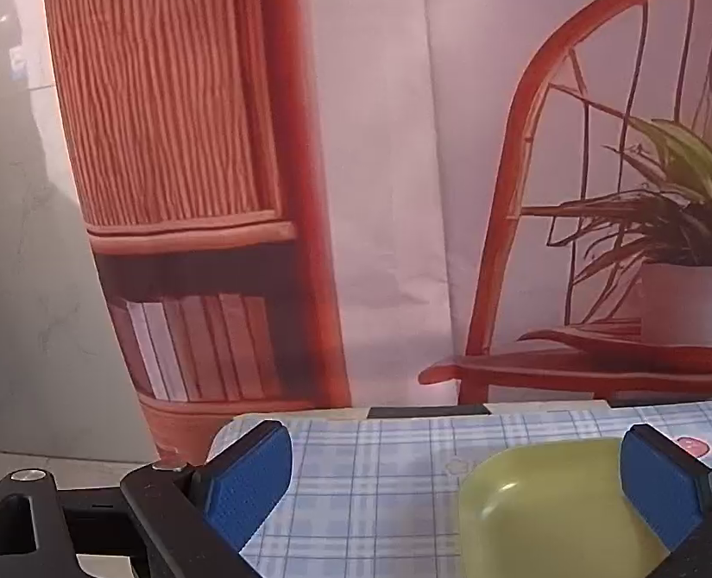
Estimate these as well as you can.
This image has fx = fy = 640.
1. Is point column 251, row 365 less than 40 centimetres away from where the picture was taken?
nope
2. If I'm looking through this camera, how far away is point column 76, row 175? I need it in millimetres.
Estimated at 499 millimetres.
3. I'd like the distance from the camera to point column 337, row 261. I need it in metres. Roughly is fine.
I'd estimate 0.52 metres.
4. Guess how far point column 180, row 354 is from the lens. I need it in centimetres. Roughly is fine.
Somewhere near 56 centimetres.
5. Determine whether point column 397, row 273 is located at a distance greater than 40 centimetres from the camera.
yep
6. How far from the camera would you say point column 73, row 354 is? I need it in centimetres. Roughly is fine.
105 centimetres from the camera.
